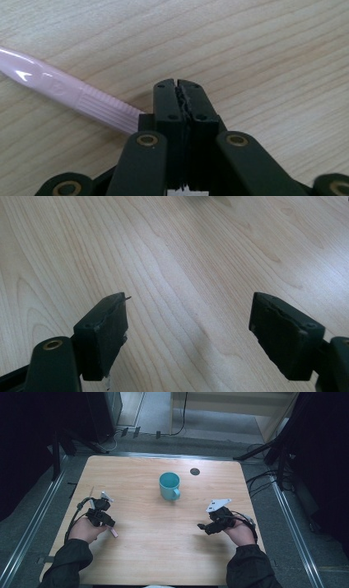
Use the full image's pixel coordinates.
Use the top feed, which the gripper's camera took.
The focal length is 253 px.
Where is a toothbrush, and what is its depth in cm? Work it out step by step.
Position in the image: (50, 83)
Edges: (14, 79), (25, 55)
Apparent size = √((25 - 14)² + (79 - 55)²) = 26 px
Real size ≈ 1.1 cm
Distance = focal length × real size / apparent size = 253 × 1.1 / 26 = 10.7 cm
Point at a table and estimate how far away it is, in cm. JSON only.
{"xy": [282, 28], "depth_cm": 12.5}
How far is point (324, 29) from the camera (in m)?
0.130
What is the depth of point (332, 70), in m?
0.133
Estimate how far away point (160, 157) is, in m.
0.066
